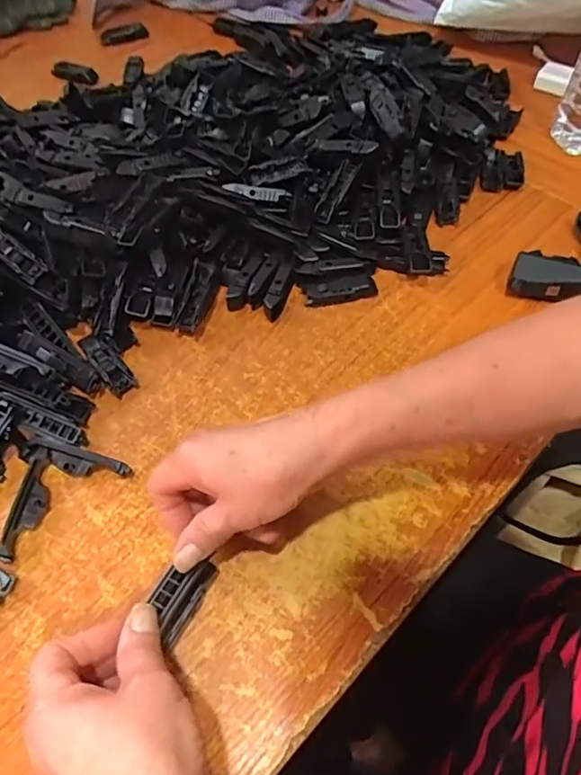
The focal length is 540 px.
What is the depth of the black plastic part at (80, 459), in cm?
39.6
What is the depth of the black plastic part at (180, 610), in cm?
33.9
